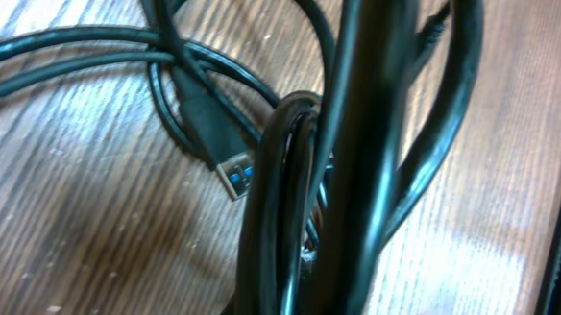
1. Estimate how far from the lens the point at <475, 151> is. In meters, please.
0.192 meters
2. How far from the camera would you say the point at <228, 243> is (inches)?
5.1 inches
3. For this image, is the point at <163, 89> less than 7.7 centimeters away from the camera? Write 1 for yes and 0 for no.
0
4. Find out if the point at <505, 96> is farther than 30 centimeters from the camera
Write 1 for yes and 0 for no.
0
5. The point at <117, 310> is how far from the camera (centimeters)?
11.4 centimeters
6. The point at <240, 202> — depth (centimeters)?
13.2 centimeters
